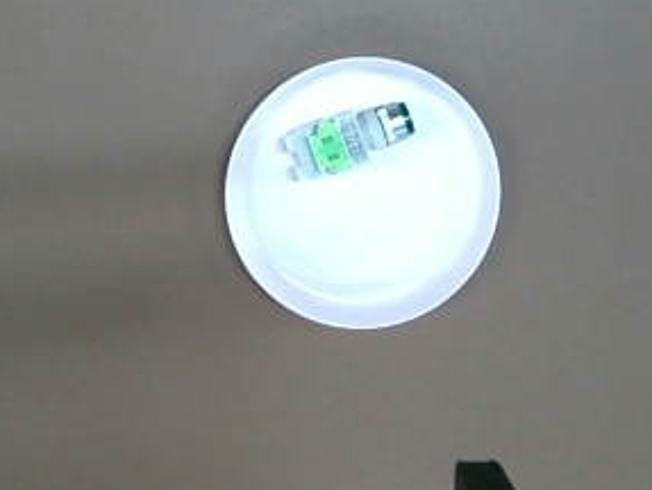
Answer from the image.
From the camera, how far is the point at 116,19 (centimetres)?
The depth is 57.2 cm.
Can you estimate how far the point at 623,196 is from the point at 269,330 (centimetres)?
About 26.3 cm.
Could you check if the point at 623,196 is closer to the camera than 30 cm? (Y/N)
N
